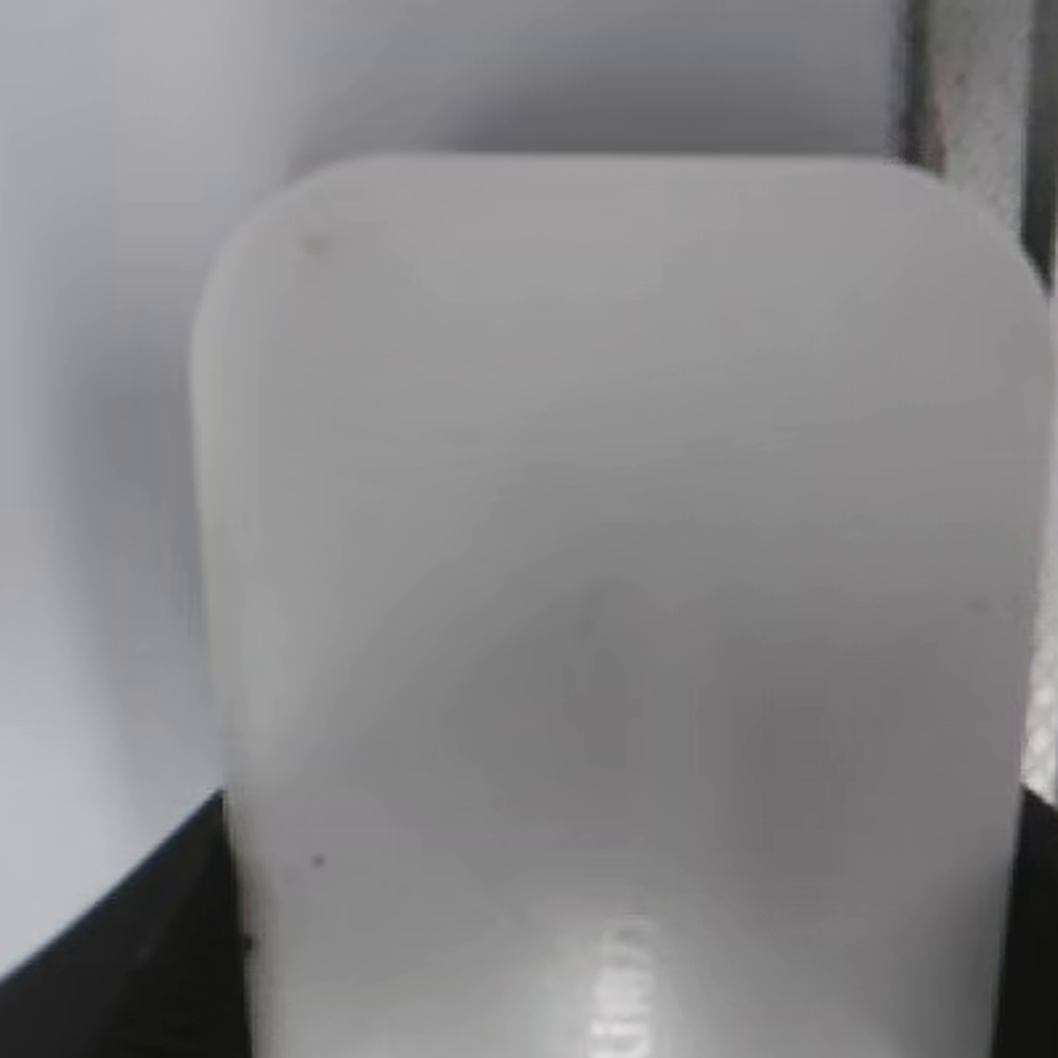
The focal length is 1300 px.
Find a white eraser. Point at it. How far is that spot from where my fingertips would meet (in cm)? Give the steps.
Where the fingertips would meet: pixel (619, 860), depth ~ 12.1 cm
White eraser: pixel (619, 584), depth ~ 9.2 cm
Ahead = object depth - fingertip depth = 9.2 - 12.1 = -2.9 cm
Right of the fingertips ~ 0.0 cm
Down from the fingertips ~ -2.6 cm
Total distance = sqrt(ahead**2 + right**2 + down**2) = sqrt((-2.9)**2 + 0.0**2 + (-2.6)**2) = 3.9 cm
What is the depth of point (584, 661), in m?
0.094
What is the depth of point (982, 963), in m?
0.102
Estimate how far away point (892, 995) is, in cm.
10.3
